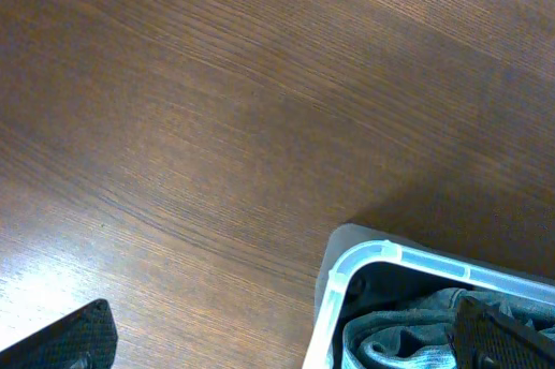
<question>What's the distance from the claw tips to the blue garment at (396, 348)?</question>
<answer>148 mm</answer>
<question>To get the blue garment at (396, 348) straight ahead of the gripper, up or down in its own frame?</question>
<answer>down</answer>
